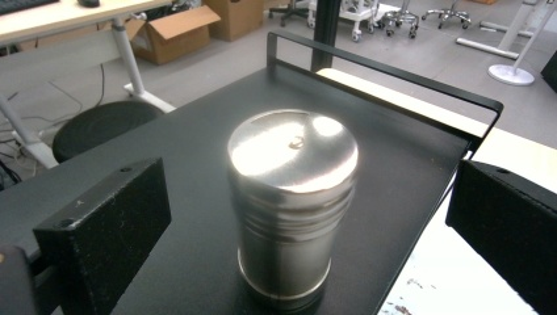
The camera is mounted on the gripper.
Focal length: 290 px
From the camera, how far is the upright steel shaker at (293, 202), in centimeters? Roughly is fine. It's about 7 cm away.
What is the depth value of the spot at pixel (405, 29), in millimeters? 2758 mm.
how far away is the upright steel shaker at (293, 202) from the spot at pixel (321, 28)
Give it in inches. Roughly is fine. I get 52 in.
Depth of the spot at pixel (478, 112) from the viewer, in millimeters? Estimated at 1705 mm.
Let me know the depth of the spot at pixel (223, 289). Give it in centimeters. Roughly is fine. It's about 13 cm away.
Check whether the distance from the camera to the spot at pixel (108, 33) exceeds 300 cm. No
